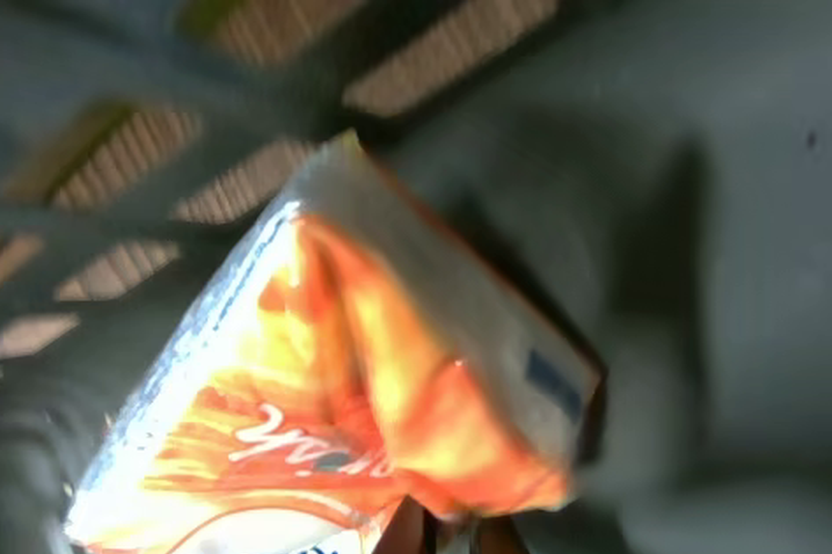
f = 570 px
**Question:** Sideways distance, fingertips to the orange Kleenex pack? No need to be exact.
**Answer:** left 1 cm

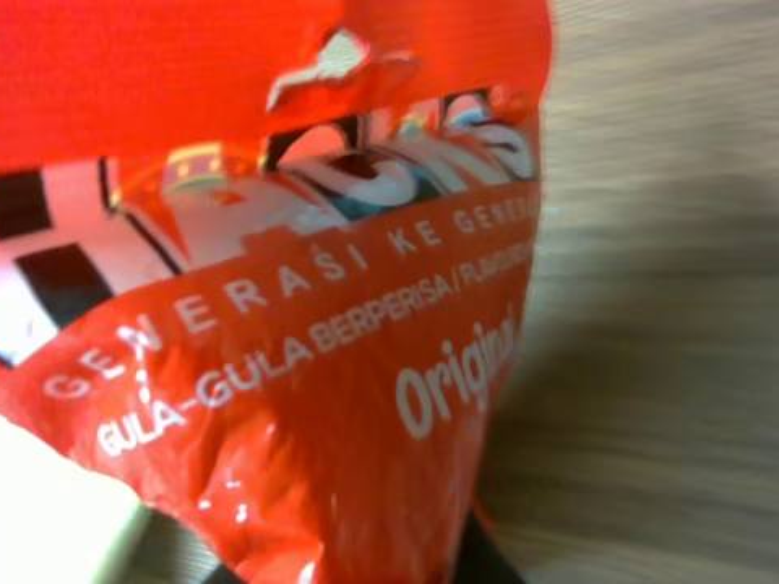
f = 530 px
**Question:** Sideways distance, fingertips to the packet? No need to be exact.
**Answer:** left 2 cm

